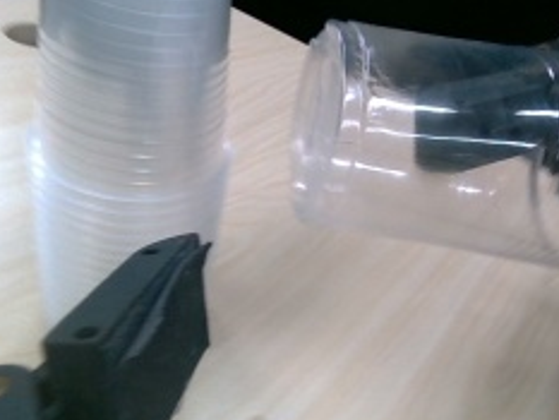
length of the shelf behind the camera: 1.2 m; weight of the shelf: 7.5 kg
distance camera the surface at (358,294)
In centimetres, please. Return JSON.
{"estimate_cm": 30}
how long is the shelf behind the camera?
the shelf behind the camera is 1.2 m long.
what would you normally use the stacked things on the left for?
holding drinks
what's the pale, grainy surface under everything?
it's a light wood tabletop or board.
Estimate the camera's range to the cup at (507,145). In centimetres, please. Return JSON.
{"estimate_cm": 12}
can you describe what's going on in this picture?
a stack of clear plastic cups stands on a light wood surface, and another clear container lies on its side to the right. black gripper parts reach in from the lower left and can be seen through the clear plastic on the right. the background at the top is dark.
